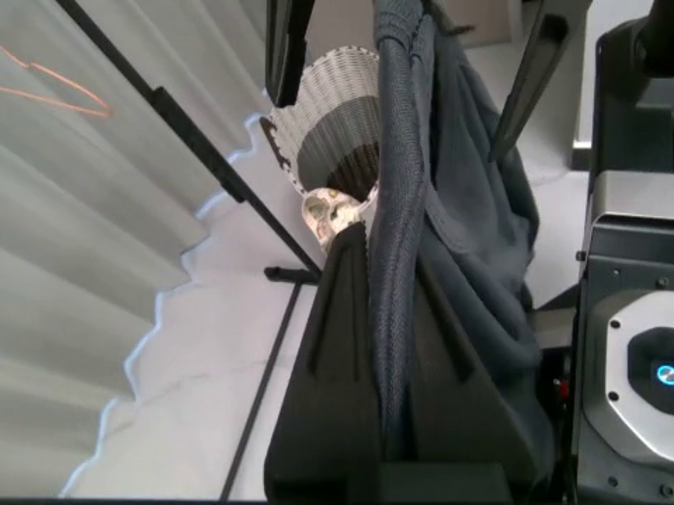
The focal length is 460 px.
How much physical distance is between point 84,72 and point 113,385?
920 mm

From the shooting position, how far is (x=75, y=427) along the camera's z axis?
133.6 centimetres

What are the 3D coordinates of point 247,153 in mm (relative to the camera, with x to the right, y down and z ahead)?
(-354, -393, 1815)

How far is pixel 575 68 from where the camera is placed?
1433 millimetres

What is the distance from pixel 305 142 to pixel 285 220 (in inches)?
14.95

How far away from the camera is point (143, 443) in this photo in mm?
1328

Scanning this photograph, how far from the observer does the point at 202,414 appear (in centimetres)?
130.6

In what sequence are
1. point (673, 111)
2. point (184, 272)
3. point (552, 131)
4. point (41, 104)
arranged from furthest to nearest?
point (184, 272) → point (552, 131) → point (41, 104) → point (673, 111)

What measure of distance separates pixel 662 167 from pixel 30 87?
1.310 m

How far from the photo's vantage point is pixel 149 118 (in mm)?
1430

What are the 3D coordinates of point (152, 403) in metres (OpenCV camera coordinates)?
(-0.567, 0.464, 1.389)

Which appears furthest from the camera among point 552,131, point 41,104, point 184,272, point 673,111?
point 184,272

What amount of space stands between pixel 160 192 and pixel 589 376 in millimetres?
1398

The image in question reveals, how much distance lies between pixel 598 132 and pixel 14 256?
1275 millimetres

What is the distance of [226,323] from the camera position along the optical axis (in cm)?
143.4

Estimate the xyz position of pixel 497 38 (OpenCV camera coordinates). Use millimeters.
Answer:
(585, -780, 1667)

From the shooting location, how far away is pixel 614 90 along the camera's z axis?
0.480m

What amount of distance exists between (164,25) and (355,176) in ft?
2.524

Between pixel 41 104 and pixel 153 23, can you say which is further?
pixel 153 23

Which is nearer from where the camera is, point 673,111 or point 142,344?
point 673,111

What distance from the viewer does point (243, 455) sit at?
1195mm

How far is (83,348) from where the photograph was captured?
1.335 meters

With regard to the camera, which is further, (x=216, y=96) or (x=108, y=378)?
(x=216, y=96)
